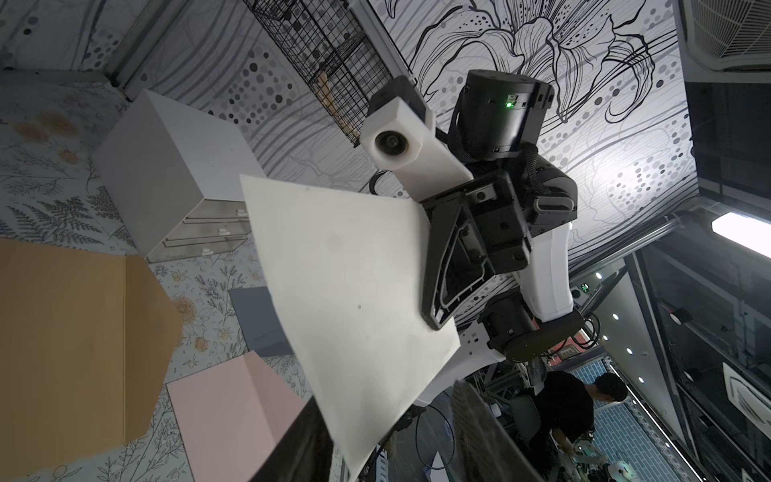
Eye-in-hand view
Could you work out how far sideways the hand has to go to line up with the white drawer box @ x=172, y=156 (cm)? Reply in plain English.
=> The left/right displacement of the white drawer box @ x=172, y=156 relative to the tool tip is 28.7 centimetres left.
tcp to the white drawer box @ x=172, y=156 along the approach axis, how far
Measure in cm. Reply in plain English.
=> To be level with the white drawer box @ x=172, y=156, the gripper must still advance 30.6 centimetres.
